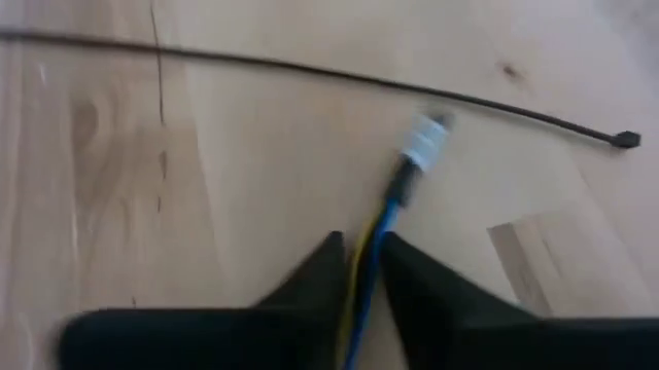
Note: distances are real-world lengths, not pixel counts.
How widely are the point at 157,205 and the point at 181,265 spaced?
1.6cm

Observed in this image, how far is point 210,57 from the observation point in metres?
0.097

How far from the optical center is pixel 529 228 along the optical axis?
0.288 feet

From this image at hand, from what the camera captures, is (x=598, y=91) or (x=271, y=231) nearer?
(x=271, y=231)

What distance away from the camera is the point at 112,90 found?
0.093m

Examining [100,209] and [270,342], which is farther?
[100,209]

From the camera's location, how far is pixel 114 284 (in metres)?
0.075

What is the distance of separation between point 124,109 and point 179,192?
3.2 cm

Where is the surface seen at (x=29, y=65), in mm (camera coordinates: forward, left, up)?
(93, 86, 34)

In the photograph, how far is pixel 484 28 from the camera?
10.7 centimetres

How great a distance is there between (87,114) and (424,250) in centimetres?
9.7

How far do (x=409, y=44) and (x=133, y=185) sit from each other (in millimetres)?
88

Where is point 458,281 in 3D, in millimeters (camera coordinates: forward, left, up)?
(71, -27, -20)

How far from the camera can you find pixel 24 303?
0.241 ft

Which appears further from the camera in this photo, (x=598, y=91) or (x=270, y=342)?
(x=598, y=91)

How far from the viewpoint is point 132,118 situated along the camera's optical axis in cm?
9.1

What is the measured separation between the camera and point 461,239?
0.084 meters

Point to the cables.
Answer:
[396, 195]
